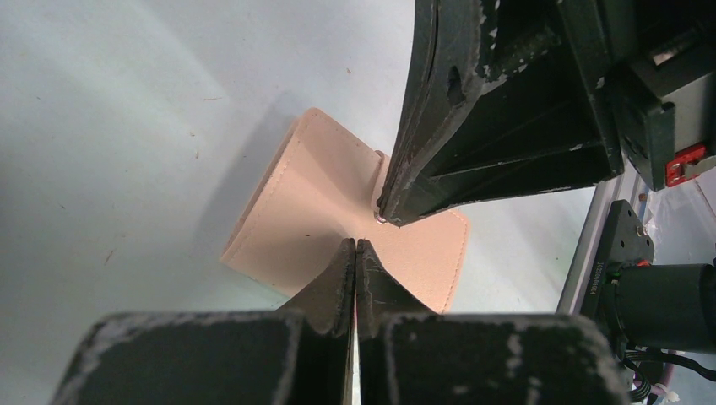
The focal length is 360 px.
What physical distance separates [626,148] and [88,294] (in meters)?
0.172

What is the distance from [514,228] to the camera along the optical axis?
0.255 m

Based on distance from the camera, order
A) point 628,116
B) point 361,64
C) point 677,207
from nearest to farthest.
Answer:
point 628,116 < point 361,64 < point 677,207

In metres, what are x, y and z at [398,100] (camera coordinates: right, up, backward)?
(0.023, 0.062, -0.216)

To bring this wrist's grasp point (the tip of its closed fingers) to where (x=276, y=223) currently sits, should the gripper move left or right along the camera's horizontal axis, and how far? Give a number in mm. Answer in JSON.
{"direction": "left", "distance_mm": 30}

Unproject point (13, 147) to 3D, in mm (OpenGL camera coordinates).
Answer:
(-112, 19, -117)

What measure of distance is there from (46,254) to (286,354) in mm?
127

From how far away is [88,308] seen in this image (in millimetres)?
120

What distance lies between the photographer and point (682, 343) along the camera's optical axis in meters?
0.251

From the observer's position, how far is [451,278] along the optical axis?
177 mm

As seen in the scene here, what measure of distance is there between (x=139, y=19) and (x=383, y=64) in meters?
0.125

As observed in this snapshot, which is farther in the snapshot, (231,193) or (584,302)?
(584,302)

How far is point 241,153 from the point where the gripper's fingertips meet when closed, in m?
0.065

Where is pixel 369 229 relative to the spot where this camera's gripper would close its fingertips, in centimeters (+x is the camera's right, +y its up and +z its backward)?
(0.6, 0.7, -0.8)

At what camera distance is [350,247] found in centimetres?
13.3

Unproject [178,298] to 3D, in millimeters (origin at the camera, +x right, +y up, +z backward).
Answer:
(-68, -35, -134)

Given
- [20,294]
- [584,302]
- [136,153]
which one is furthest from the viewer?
[584,302]

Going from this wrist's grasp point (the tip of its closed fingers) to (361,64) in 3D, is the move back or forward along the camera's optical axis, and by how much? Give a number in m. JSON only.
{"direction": "forward", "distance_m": 0.056}

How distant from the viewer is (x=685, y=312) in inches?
9.65

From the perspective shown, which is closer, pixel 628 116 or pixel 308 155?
pixel 628 116

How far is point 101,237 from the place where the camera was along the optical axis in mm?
125

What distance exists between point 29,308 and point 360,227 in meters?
0.114

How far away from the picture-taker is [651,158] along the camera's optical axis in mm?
82

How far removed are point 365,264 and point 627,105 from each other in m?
0.076

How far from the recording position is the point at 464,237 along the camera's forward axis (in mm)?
186

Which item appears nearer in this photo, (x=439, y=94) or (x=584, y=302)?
(x=439, y=94)

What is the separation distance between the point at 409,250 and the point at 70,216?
130 mm
